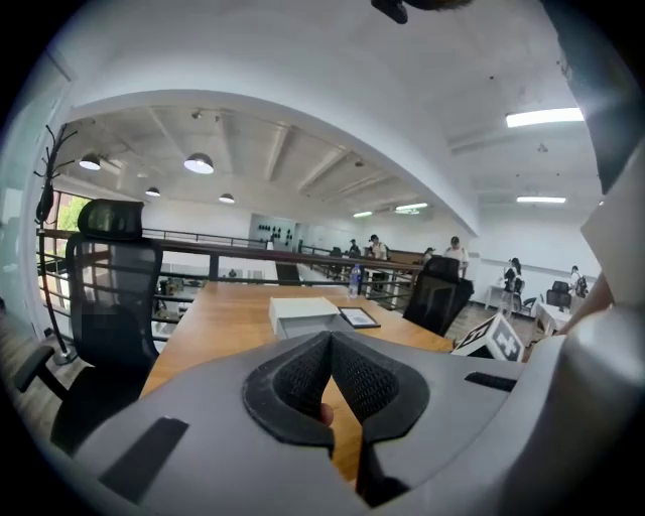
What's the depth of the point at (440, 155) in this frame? 2.02 meters
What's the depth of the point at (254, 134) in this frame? 3.03 meters
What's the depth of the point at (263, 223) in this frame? 5.57 meters
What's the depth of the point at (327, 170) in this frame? 4.38 meters
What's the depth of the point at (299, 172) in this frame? 4.87 meters
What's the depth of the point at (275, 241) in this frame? 5.86 meters
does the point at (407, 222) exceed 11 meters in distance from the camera No
